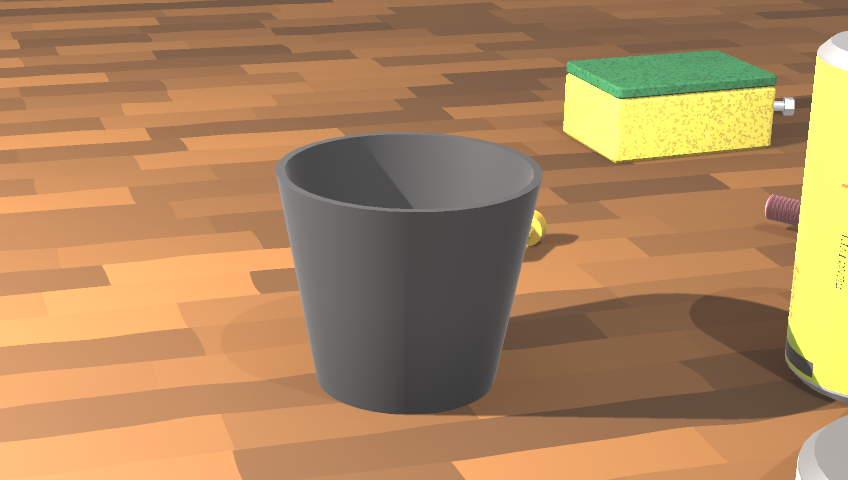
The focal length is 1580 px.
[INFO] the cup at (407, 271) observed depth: 506 millimetres
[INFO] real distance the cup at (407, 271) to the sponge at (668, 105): 342 millimetres
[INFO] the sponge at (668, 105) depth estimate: 812 millimetres
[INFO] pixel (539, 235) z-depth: 689 millimetres
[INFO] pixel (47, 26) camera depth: 1091 millimetres
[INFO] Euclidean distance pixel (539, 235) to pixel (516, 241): 167 millimetres
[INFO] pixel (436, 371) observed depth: 528 millimetres
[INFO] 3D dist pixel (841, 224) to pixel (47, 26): 704 millimetres
